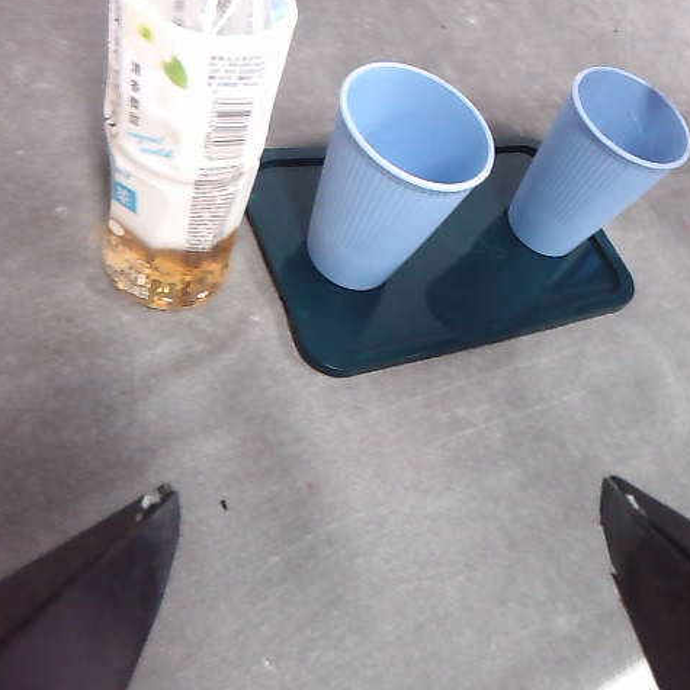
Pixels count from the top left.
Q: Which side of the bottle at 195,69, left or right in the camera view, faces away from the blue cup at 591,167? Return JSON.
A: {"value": "left"}
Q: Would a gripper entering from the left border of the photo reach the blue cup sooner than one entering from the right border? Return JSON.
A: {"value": "no"}
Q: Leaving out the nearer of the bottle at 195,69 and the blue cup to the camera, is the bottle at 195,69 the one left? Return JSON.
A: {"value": "no"}
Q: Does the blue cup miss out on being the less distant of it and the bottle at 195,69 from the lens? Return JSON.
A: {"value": "yes"}
